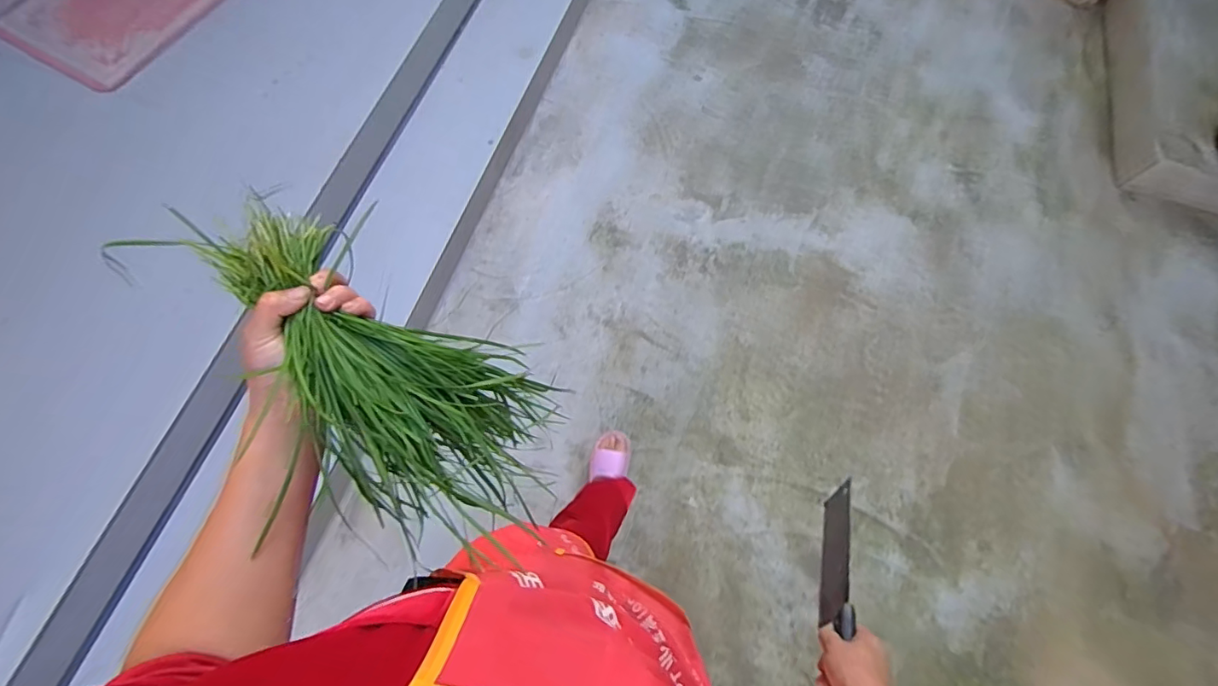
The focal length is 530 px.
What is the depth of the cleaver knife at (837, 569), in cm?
66.5
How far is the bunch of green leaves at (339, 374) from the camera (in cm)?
46.3
